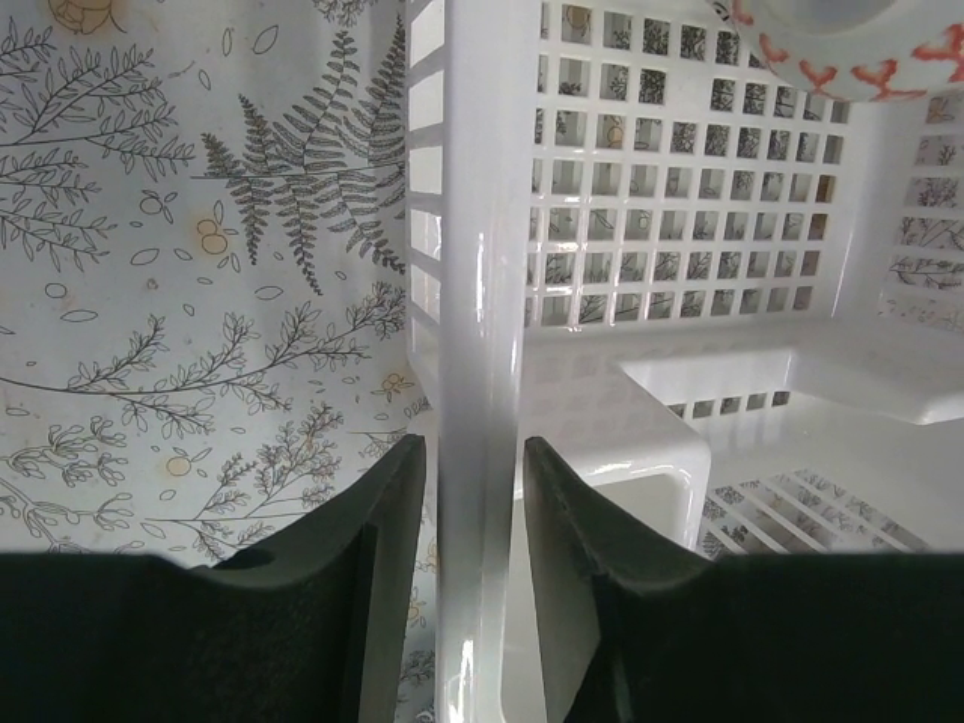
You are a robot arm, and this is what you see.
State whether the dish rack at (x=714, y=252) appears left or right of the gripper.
right
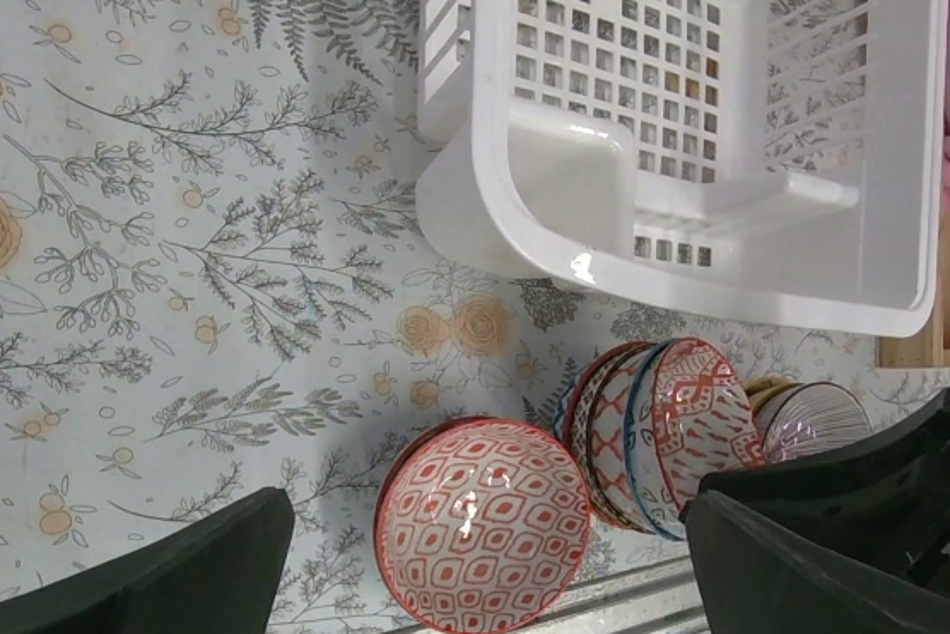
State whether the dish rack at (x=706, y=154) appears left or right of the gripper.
right
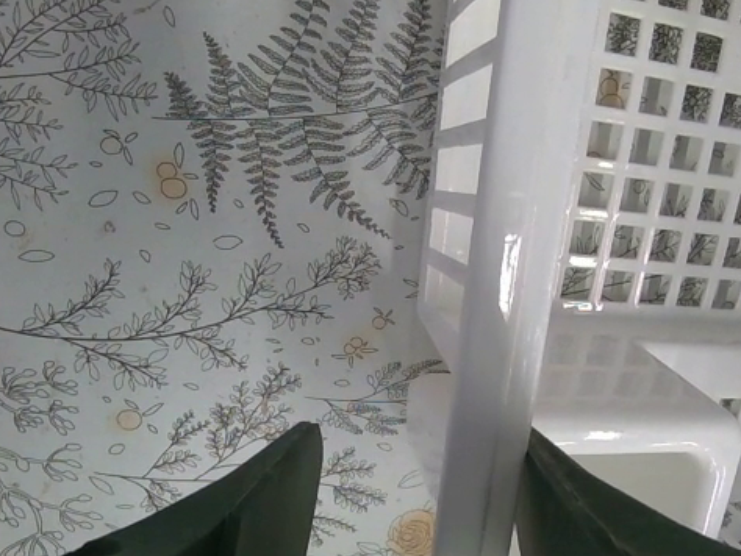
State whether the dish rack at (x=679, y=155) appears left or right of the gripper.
right
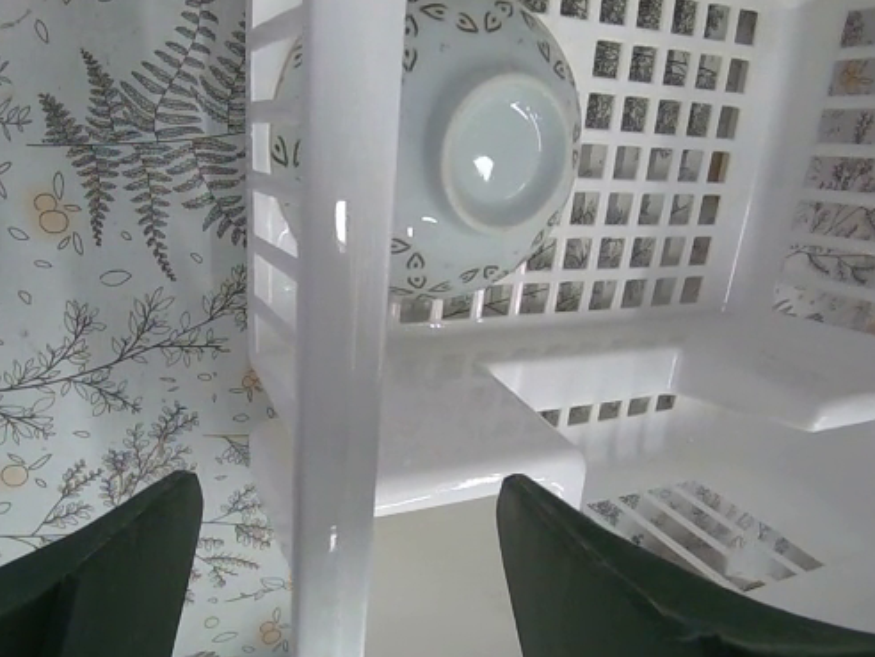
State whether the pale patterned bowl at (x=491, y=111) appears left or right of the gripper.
right
